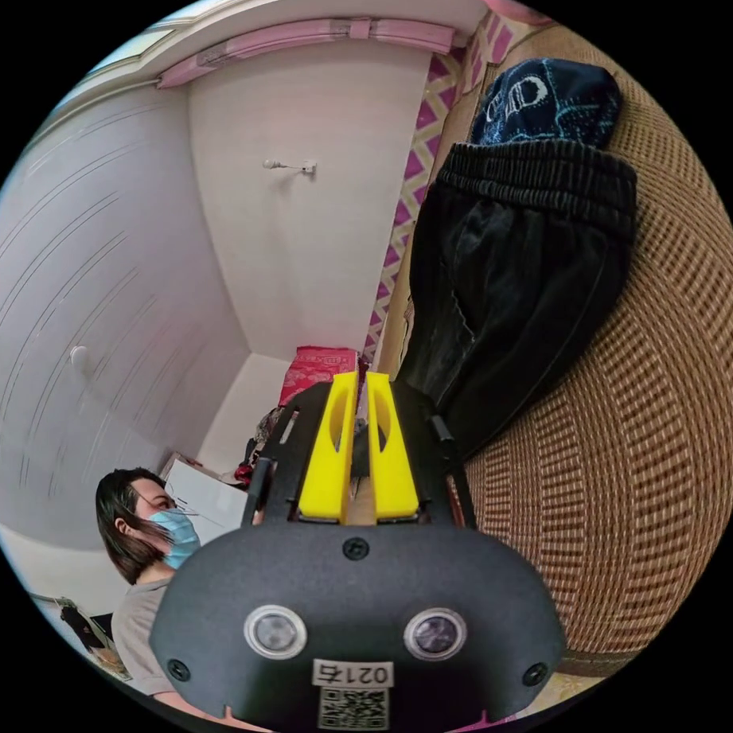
- Give me the depth of the spot at [278, 247]. (Unit: m)
= 2.70
- Does the spot at [226, 381] appear deeper in the image than the spot at [196, 495]?
= yes
- delta depth the spot at [249, 287] vs the spot at [356, 208], in m?
= 1.19
- What's the straight distance from the spot at [249, 287] over to the spot at [356, 208], in m?
= 2.20
- I need to know: is the spot at [219, 418] over 9 m from the camera?
= no
- Tell me the distance between the camera and the spot at [177, 487]. (Unit: m)
= 2.36
